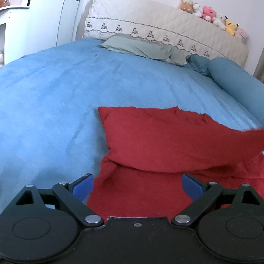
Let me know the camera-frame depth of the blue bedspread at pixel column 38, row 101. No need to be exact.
approx. 27 cm
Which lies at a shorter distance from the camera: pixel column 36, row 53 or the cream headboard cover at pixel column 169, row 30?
pixel column 36, row 53
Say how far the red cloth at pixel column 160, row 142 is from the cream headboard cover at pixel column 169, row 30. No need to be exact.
approx. 139 cm
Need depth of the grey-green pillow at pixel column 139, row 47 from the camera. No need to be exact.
approx. 97 cm
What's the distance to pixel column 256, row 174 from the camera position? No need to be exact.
approx. 23 cm
